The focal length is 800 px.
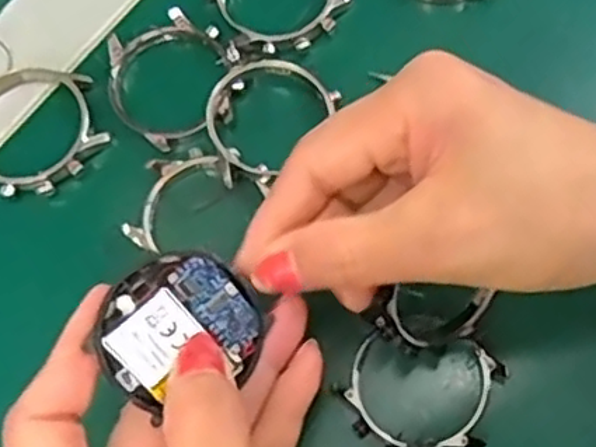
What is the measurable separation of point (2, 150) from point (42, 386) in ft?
0.423

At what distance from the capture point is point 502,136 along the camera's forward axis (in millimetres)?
197

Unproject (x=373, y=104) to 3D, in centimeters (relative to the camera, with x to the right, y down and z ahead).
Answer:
(2.0, -3.1, 20.9)

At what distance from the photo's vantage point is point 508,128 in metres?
0.198

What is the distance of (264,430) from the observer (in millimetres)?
226

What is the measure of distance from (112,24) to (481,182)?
0.185 metres

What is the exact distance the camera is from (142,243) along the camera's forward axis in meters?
0.286

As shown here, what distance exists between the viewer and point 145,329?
215mm

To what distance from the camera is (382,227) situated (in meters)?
0.205

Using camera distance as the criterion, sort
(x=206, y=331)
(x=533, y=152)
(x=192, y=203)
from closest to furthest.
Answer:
(x=533, y=152)
(x=206, y=331)
(x=192, y=203)

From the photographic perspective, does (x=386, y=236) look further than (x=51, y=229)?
No

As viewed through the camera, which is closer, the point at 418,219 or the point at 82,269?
the point at 418,219

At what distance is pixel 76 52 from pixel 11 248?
0.257ft

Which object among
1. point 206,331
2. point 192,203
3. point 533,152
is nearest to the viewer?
point 533,152

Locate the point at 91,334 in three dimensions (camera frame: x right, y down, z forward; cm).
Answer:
(-5.3, 2.9, 21.5)

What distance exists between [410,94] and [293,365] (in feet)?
0.275

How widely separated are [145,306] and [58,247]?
0.100 meters

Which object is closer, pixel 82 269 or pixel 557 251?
pixel 557 251

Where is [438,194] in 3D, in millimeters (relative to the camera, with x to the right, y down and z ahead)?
(36, -8, 200)

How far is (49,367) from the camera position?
8.34 inches

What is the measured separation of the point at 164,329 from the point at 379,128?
0.078m

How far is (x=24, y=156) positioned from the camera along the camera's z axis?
1.010 feet

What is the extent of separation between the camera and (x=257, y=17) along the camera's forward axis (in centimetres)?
32.2
